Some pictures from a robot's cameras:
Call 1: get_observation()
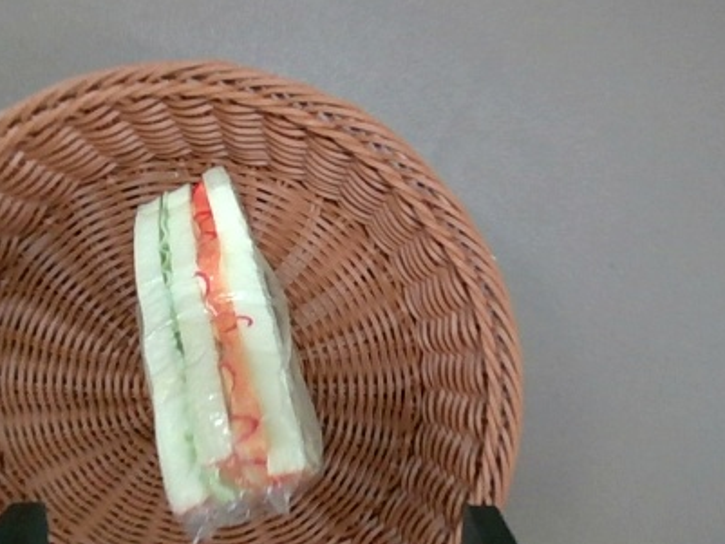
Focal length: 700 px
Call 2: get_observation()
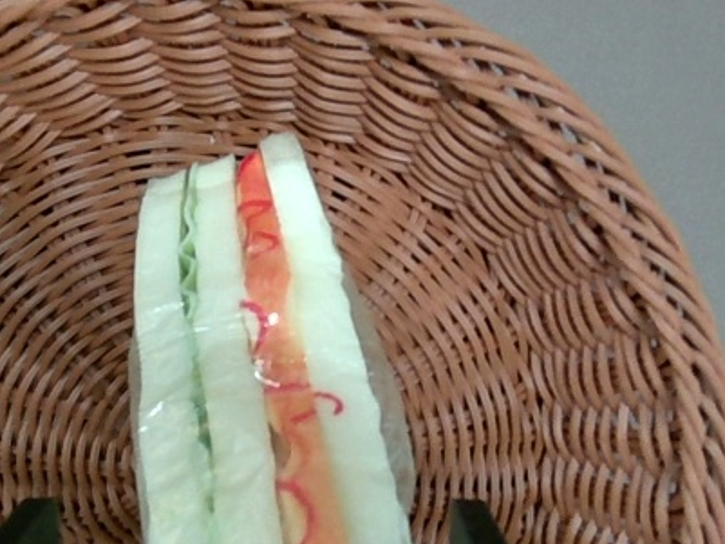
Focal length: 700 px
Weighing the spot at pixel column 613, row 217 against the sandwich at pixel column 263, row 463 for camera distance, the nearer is the sandwich at pixel column 263, row 463.
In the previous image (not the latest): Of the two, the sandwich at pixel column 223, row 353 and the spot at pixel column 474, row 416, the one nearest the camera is the sandwich at pixel column 223, row 353.
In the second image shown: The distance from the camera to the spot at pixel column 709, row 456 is 0.192m.
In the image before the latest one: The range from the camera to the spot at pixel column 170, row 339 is 0.257m.
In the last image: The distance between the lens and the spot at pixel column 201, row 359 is 0.147m.
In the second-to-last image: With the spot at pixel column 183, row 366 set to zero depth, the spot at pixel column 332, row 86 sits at 0.096m.
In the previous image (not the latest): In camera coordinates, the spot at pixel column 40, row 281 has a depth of 0.332m.
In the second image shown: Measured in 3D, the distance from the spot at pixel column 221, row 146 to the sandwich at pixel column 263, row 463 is 0.113m.
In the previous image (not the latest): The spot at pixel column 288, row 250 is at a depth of 0.333m.
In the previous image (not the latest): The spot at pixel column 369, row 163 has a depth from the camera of 0.291m.
